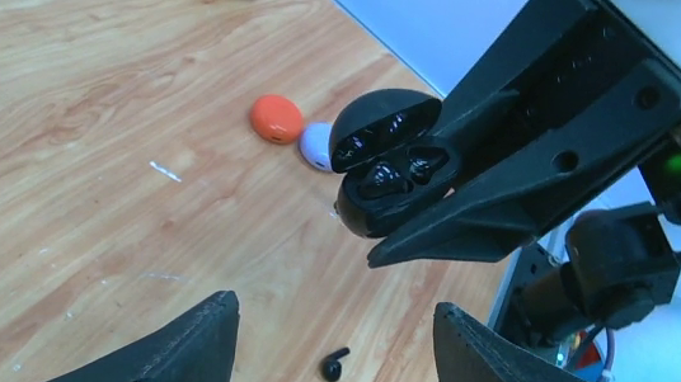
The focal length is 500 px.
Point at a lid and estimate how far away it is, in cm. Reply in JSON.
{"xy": [384, 119], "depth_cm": 16.4}
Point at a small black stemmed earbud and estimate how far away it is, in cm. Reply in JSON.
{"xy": [330, 364], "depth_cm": 36.0}
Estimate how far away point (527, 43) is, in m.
0.19
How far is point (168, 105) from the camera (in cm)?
41.5
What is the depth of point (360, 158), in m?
0.17
